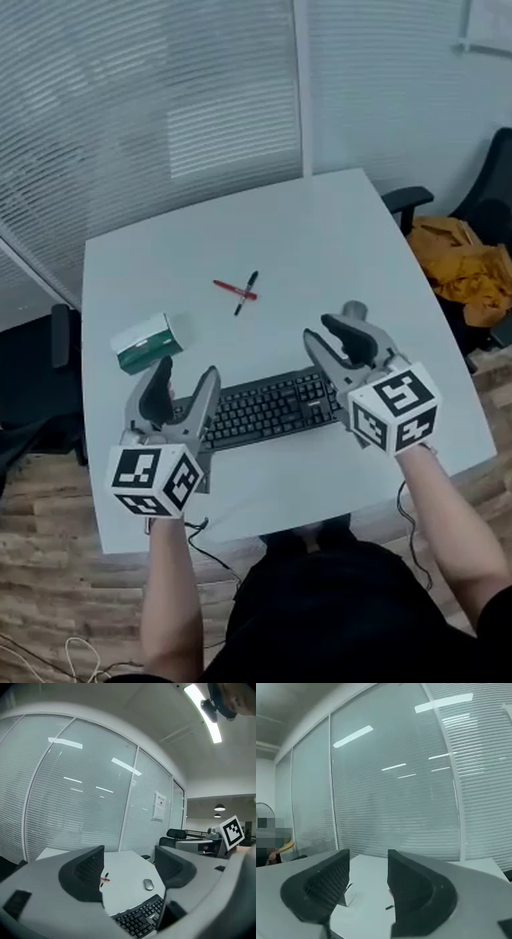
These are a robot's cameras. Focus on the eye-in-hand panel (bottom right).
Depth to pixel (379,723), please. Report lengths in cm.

80.4

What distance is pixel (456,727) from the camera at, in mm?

591

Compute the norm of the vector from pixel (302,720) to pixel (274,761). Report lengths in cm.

140.9

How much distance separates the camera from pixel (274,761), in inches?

71.1

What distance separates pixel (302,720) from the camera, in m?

1.241

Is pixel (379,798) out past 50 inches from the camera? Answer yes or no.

no

